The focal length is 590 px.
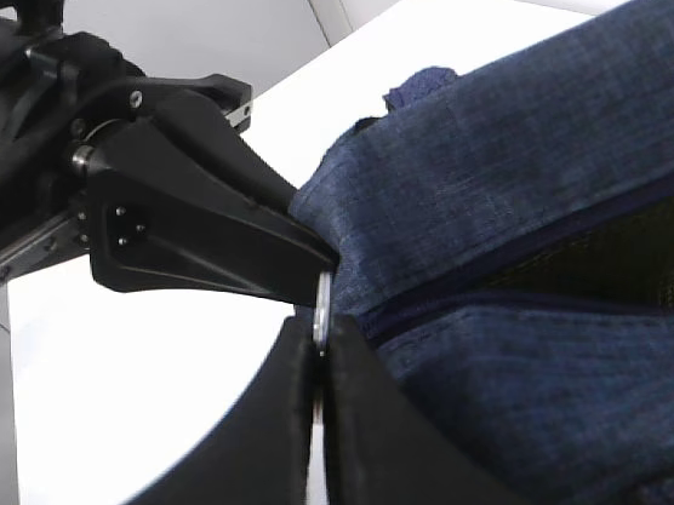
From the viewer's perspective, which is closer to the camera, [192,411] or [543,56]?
[543,56]

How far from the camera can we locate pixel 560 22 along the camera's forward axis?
1.880 ft

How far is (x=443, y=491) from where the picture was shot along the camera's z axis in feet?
0.217

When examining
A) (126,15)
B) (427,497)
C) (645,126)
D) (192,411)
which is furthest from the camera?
(126,15)

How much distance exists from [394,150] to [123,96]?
9.4 centimetres

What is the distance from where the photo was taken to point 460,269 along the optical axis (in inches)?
5.46

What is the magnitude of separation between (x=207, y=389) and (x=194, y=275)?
27.6 cm

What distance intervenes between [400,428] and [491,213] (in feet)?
0.241

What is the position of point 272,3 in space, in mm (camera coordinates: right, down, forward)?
(-115, -442, 1040)

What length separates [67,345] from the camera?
1.800ft

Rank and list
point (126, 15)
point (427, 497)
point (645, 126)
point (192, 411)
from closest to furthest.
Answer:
1. point (427, 497)
2. point (645, 126)
3. point (192, 411)
4. point (126, 15)

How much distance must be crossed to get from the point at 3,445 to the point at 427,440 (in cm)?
125.4

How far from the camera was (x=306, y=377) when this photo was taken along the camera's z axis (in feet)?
0.314

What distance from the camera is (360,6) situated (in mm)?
1052

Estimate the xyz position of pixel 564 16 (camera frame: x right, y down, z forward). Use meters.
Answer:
(0.219, -0.228, 0.576)

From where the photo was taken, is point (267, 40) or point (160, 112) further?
point (267, 40)

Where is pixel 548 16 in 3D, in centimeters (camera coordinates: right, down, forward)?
(21.0, -23.5, 59.3)

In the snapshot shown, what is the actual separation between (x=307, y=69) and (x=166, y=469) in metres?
0.517

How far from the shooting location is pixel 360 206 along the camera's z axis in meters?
0.144

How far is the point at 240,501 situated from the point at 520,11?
65.6 centimetres

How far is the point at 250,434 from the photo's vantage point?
79 mm

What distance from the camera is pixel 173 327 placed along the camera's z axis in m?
0.498

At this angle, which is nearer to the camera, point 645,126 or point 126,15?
point 645,126
